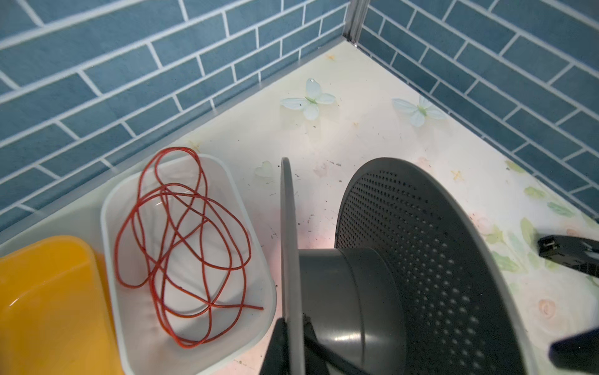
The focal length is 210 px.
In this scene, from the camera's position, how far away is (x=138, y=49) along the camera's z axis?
0.959 ft

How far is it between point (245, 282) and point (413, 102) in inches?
19.13

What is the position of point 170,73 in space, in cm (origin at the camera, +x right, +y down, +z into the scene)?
(-19.8, -19.9, 34.2)

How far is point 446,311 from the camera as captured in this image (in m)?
0.083

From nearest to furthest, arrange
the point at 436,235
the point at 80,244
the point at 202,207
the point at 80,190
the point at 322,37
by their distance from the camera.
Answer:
the point at 436,235 < the point at 80,244 < the point at 202,207 < the point at 80,190 < the point at 322,37

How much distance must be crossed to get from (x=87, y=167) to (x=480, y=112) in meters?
0.785

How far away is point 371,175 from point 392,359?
0.098 metres

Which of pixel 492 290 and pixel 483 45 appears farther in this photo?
pixel 483 45

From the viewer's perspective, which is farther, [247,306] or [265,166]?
[265,166]

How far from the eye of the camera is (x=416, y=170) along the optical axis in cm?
10.1

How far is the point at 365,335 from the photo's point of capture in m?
0.107

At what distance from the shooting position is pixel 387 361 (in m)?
0.108

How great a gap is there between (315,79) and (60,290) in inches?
21.71

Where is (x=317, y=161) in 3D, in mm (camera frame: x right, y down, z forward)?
(47, -74, 387)

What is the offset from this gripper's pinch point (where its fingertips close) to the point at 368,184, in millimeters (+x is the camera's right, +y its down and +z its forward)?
(55, -64, 52)

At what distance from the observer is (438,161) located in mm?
404

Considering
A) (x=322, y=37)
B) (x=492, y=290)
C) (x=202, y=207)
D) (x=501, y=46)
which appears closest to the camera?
(x=492, y=290)

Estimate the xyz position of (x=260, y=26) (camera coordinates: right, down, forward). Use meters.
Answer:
(-0.057, -0.312, 0.393)

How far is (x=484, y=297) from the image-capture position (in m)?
0.068

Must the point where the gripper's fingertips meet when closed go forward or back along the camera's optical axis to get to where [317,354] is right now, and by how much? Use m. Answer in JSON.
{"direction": "back", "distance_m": 0.029}

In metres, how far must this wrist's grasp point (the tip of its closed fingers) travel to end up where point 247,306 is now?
0.213

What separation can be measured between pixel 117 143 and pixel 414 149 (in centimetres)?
54.3

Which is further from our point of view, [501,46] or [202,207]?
[501,46]

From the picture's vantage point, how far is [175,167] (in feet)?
0.973

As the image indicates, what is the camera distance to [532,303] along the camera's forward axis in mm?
315

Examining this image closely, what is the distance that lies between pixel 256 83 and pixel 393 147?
328 mm

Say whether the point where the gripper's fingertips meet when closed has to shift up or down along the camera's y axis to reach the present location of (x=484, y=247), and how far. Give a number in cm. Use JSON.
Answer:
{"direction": "up", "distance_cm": 3.8}
